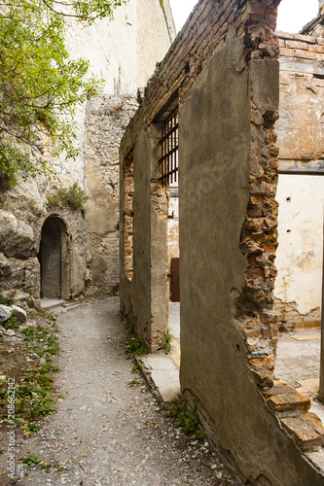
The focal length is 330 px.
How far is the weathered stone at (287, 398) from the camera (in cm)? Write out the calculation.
Endpoints: (266, 401), (309, 399)
Actual size ≈ 26.8 cm
Size in the image = √((309 − 266)² + (401 − 399)²) = 43 px
Depth = focal length × actual size ÷ size in the image = 330 × 26.8 ÷ 43 = 205.7 cm
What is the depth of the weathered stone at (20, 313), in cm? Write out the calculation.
Endpoints: (13, 304), (24, 322)
Actual size ≈ 39.7 cm
Size in the image = √((24 − 13)² + (322 − 304)²) = 21 px
Depth = focal length × actual size ÷ size in the image = 330 × 39.7 ÷ 21 = 623.9 cm
